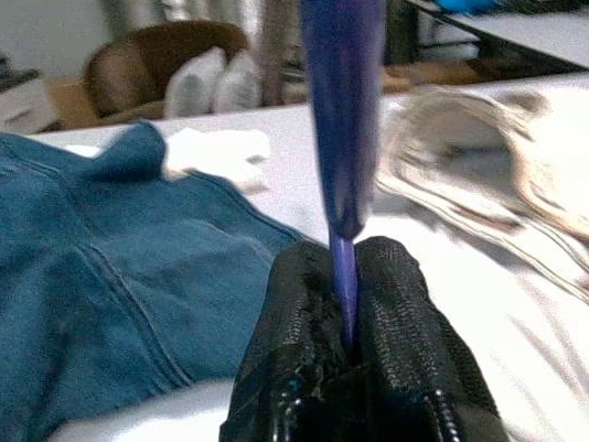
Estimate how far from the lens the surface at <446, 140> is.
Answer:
About 36.7 centimeters.
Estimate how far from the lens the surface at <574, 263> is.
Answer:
About 27.2 centimeters.
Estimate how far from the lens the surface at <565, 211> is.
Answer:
About 27.8 centimeters.
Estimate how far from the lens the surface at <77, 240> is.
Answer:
About 33.4 centimeters.
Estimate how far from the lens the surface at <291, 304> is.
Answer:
About 6.8 centimeters.
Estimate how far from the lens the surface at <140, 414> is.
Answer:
About 23.8 centimeters.
